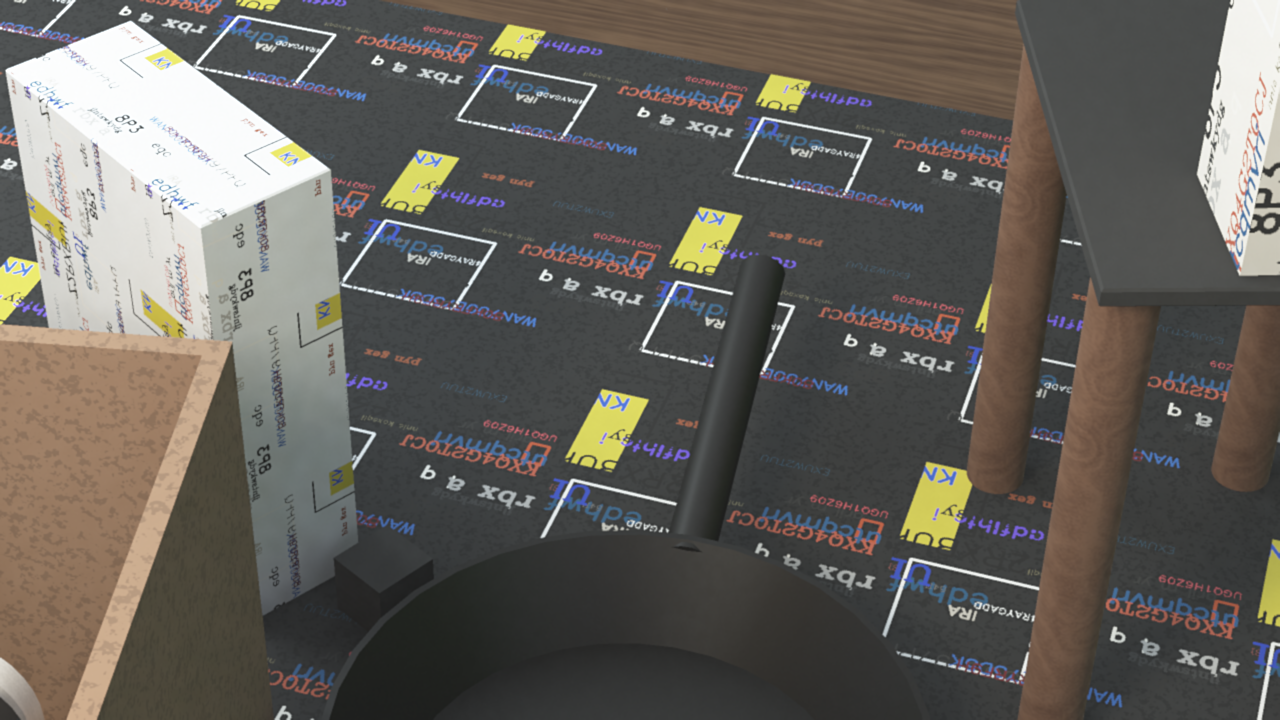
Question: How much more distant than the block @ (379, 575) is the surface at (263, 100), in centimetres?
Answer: Approx. 33.8 centimetres

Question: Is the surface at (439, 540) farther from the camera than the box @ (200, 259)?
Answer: Yep

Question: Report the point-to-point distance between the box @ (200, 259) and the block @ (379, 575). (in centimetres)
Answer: Approx. 17.6 centimetres

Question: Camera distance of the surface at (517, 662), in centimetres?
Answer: Approx. 105.3 centimetres

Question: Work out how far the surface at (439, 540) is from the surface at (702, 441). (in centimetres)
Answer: Approx. 12.8 centimetres

